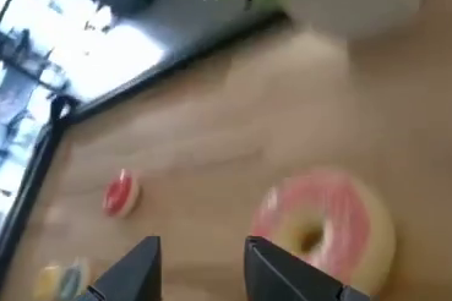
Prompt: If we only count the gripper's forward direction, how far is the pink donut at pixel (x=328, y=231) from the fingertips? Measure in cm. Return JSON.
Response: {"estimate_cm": 11.5}

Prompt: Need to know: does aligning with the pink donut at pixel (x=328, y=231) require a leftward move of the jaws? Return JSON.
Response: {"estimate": false}

